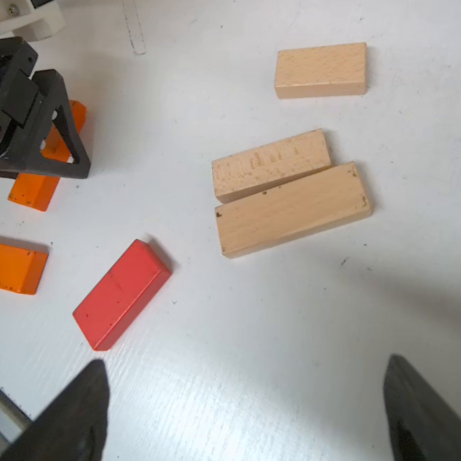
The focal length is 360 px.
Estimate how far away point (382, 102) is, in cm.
23.6
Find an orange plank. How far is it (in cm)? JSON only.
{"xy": [4, 267], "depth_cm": 27.0}
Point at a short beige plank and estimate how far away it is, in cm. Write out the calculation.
Location: (322, 201)
Opposite edges: (218, 233), (364, 187)
Span in pixels = √((364 - 218)² + (233 - 187)²) = 153 px
True span ≈ 9.0 cm
Depth = focal length × true span / span in pixels = 360 × 9.0 / 153 = 21.2 cm
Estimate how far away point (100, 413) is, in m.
0.092
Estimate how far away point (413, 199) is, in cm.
20.7
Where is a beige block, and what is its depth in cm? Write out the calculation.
Location: (325, 71)
Opposite edges: (276, 73), (366, 68)
Span in pixels = √((366 - 276)² + (73 - 68)²) = 90 px
True span ≈ 6.0 cm
Depth = focal length × true span / span in pixels = 360 × 6.0 / 90 = 24.0 cm
